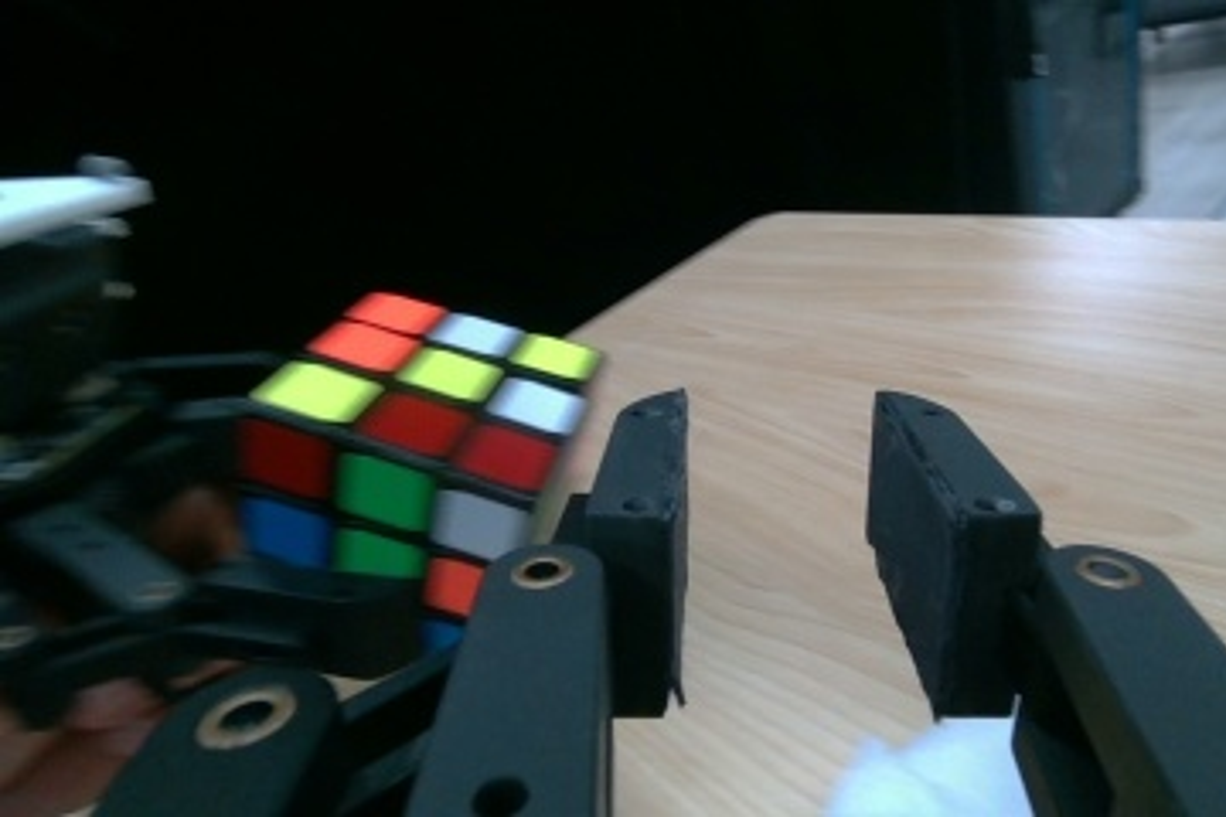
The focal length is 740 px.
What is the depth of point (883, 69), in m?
1.313
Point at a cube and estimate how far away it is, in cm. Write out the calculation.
Location: (406, 427)
Edge pixels: (263, 382), (536, 507)
Size in the image = √((536 - 263)² + (507 - 382)²) = 300 px
True size ≈ 6.0 cm
Distance from the camera = focal length · true size / size in the image = 740 · 6.0 / 300 = 14.8 cm
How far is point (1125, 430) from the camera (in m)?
0.296
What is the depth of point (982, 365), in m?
0.364
